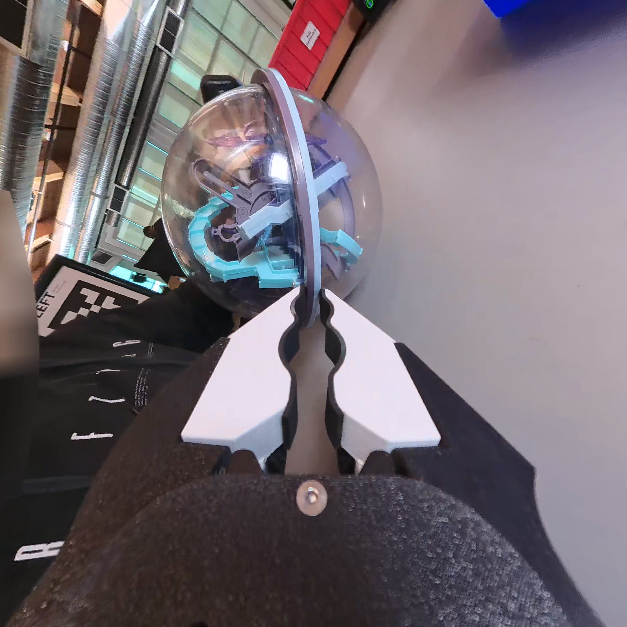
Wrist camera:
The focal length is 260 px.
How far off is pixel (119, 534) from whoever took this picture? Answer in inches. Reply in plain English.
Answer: The camera sees pixel (119, 534) at a depth of 1.8 in.
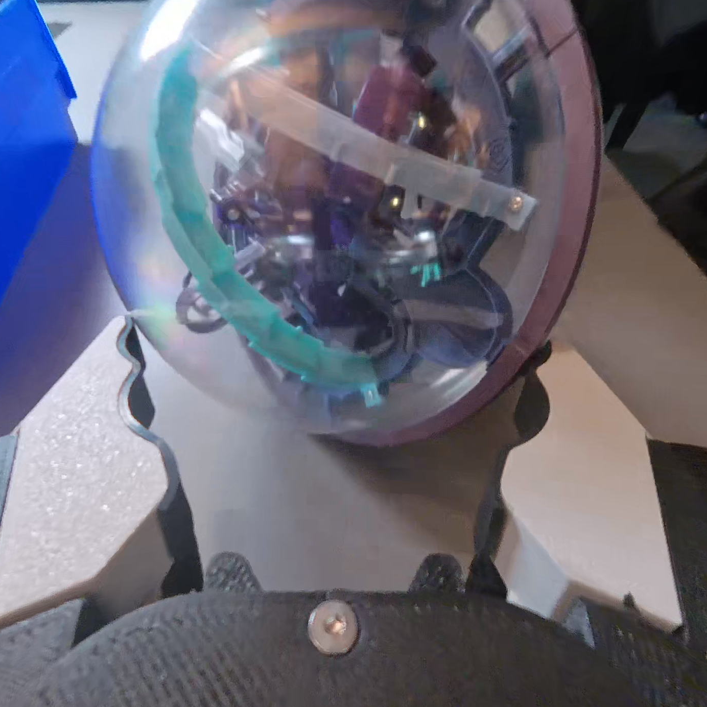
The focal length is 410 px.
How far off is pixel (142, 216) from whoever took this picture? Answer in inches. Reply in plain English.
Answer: The camera sees pixel (142, 216) at a depth of 4.1 in.
